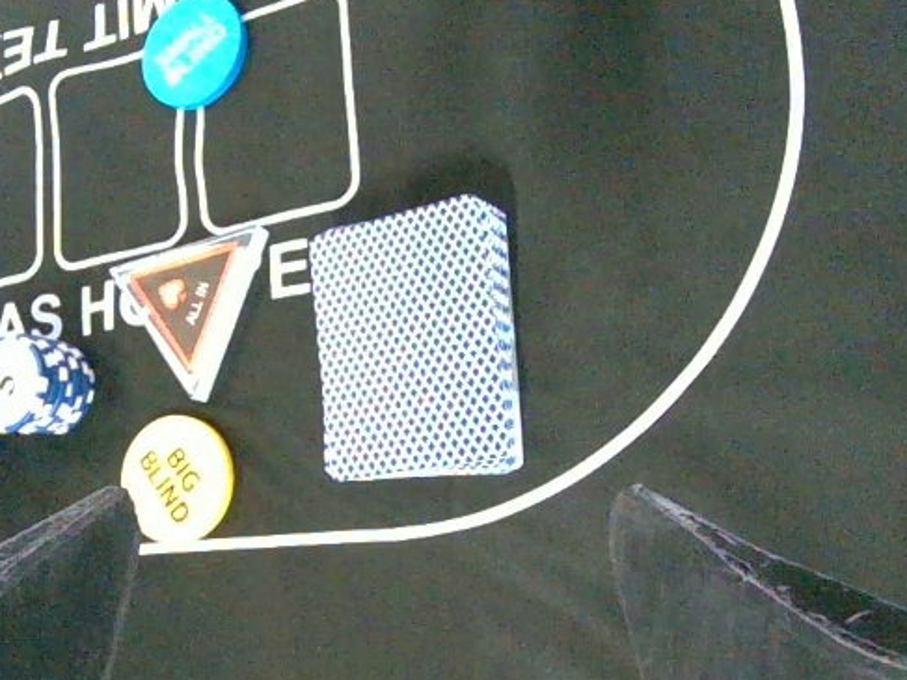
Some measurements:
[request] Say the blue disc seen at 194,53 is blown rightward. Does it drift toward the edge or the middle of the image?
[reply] the middle
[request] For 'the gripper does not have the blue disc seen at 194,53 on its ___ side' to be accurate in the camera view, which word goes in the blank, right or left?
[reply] right
